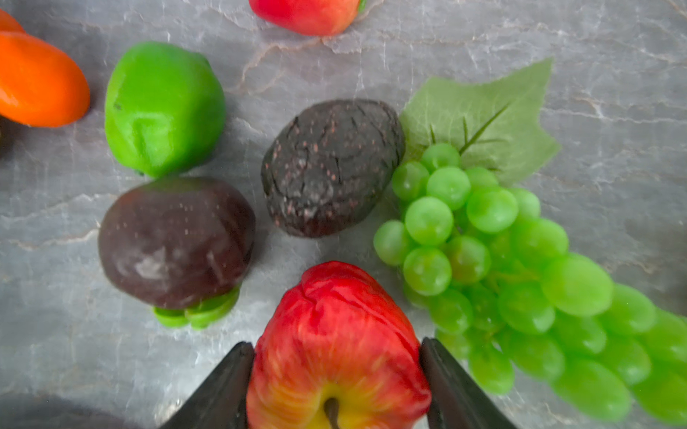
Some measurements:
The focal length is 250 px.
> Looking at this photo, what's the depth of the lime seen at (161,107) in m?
0.109 m
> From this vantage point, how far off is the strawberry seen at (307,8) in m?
0.133 m
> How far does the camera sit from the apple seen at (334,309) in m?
0.084 m
